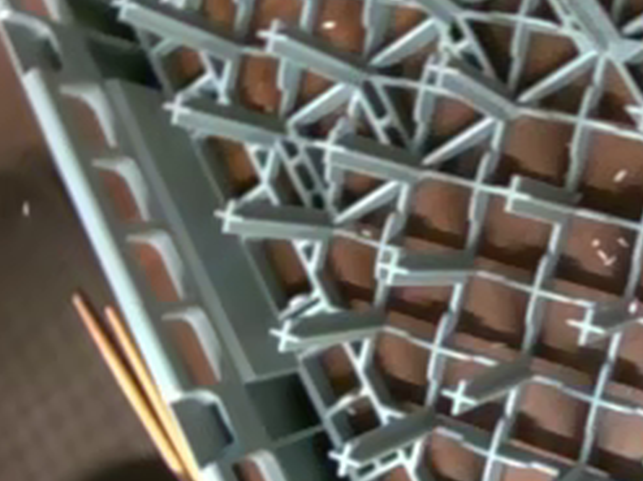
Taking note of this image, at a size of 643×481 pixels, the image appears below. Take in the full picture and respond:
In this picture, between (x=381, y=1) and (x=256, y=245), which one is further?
(x=256, y=245)

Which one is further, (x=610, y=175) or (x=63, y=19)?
(x=63, y=19)

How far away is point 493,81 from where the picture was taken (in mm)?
370

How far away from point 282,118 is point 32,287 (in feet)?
0.636

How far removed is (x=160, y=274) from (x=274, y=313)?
5.8 cm

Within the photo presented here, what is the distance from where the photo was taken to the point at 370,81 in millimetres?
403

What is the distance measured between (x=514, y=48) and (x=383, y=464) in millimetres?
199

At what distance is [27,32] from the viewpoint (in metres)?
0.405

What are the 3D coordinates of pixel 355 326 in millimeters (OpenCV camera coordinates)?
(17, 39, 390)

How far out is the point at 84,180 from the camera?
0.377m

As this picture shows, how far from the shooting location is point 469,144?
0.382m

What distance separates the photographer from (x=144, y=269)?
0.372 meters

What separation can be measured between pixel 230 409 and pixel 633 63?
0.741 ft

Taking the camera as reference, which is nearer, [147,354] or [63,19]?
[147,354]

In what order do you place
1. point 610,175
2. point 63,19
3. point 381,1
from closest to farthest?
point 610,175, point 381,1, point 63,19

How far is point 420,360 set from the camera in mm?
400

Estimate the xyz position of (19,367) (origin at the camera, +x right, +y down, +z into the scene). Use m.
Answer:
(-0.171, 0.075, 0.524)

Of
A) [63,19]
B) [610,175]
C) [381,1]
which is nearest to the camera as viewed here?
[610,175]

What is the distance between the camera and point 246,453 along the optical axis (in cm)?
35.9

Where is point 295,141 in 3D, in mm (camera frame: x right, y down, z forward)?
(-10, -48, 420)

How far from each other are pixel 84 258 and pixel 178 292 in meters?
0.129

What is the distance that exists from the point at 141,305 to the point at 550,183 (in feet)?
0.599

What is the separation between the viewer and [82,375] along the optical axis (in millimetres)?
500
